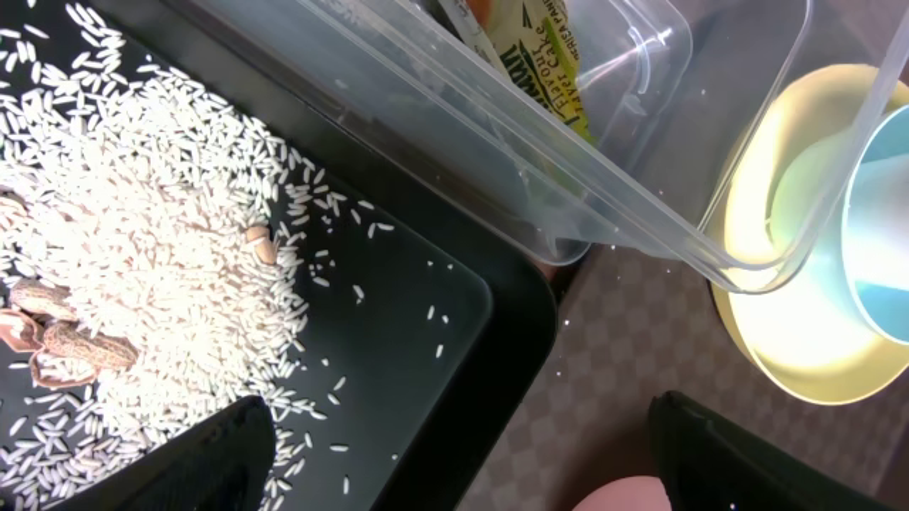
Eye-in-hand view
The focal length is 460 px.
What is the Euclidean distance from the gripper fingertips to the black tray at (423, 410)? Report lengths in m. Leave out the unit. 0.113
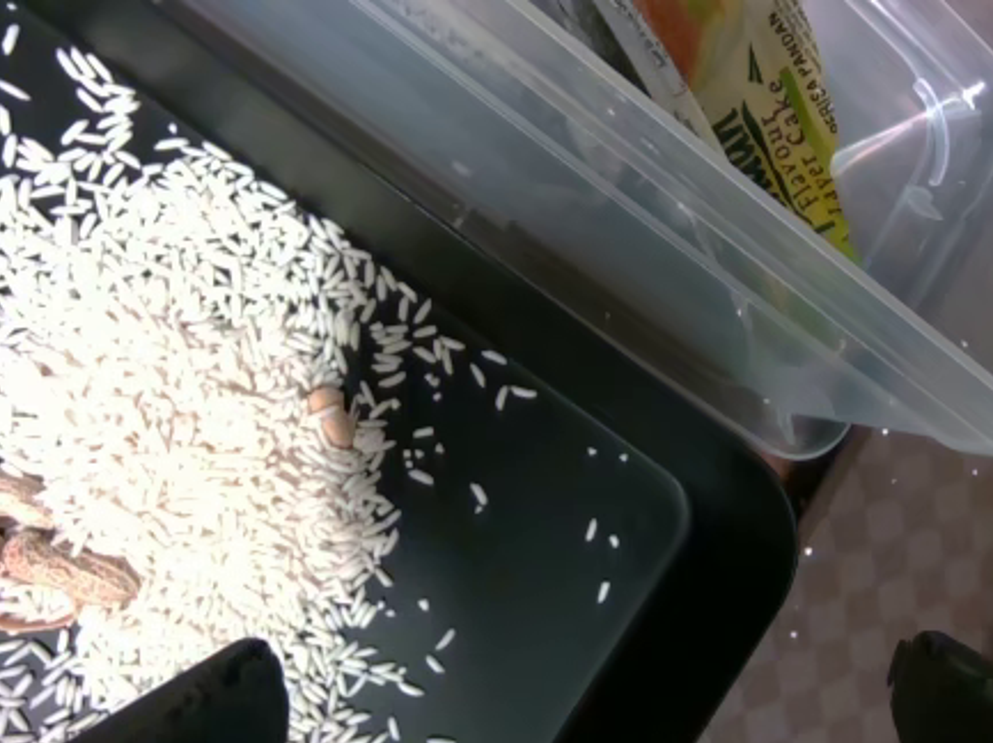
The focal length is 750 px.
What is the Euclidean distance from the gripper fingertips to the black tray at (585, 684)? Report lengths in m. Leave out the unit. 0.116
